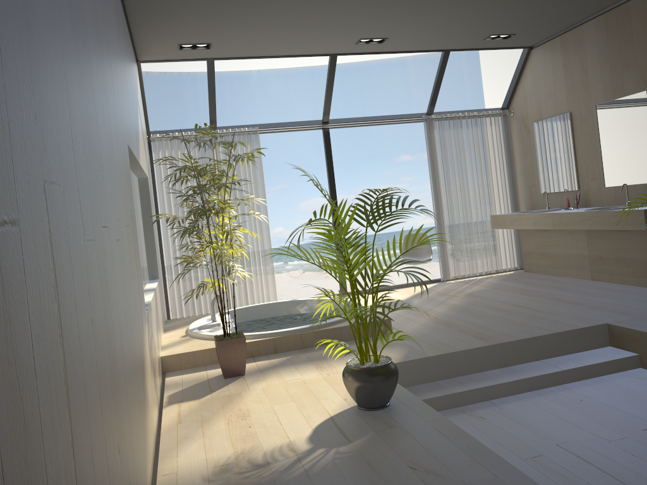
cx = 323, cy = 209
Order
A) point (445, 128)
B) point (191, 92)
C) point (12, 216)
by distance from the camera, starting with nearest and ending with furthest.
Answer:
point (12, 216), point (445, 128), point (191, 92)

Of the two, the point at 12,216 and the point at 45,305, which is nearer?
the point at 12,216

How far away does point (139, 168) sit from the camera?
4.46m

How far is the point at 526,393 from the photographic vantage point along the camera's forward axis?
3.63m

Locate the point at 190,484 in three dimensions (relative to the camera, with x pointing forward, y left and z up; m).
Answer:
(2.30, 0.55, -1.13)

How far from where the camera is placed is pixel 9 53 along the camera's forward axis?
0.88 m

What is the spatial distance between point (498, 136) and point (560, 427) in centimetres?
477

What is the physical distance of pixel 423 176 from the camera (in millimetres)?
17262

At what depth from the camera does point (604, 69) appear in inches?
224

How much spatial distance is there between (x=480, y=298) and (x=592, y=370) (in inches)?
75.8

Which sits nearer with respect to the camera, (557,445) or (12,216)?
(12,216)

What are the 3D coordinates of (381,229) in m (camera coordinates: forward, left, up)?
(2.95, -0.31, -0.11)

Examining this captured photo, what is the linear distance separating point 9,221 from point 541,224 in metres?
6.00

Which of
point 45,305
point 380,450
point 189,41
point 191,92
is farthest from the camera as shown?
point 191,92

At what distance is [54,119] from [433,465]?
6.22 feet

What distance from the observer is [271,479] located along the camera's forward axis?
2265 mm

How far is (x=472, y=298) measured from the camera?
5.73 m

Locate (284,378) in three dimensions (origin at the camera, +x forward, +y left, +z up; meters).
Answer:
(3.65, 0.26, -1.11)

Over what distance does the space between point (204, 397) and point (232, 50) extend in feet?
11.5

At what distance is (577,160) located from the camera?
6.21m

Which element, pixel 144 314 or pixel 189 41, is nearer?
pixel 144 314

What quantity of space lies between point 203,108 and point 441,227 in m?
11.2

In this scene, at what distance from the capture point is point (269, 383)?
357 cm
